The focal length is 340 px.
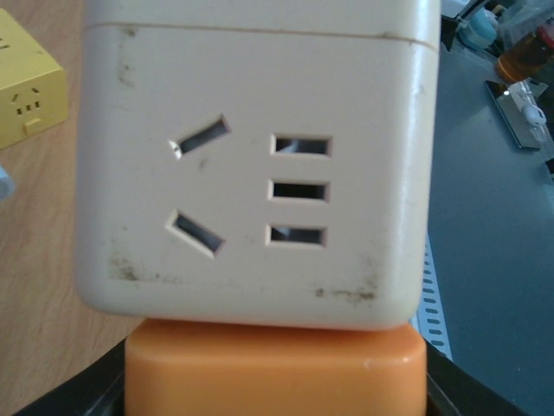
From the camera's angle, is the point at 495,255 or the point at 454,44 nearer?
the point at 495,255

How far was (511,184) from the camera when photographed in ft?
1.872

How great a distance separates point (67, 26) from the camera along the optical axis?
0.319 m

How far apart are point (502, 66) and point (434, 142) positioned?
418 mm

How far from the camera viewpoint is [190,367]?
0.164ft

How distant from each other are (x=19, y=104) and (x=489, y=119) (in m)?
0.721

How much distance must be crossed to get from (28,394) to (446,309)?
0.383 metres

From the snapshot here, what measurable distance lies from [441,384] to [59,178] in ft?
0.925

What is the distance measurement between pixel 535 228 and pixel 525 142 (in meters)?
0.205

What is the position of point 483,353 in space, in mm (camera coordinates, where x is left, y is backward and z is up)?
(-234, -375, -165)

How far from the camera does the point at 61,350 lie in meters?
0.215

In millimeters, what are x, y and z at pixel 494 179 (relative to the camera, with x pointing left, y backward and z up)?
(-361, -551, 42)

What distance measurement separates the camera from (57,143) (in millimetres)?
268

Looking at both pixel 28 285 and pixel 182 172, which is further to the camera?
pixel 28 285

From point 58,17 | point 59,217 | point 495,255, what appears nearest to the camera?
point 59,217

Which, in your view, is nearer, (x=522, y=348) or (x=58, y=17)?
(x=58, y=17)

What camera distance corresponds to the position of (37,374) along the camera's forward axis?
0.671 ft

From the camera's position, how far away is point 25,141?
258 mm

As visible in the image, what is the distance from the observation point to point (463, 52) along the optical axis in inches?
28.55

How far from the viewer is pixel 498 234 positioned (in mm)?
488

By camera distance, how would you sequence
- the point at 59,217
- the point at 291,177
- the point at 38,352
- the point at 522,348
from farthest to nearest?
1. the point at 522,348
2. the point at 59,217
3. the point at 38,352
4. the point at 291,177

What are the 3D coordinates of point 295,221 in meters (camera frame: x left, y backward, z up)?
(-0.003, -0.049, -0.002)

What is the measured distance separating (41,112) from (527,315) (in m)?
0.580
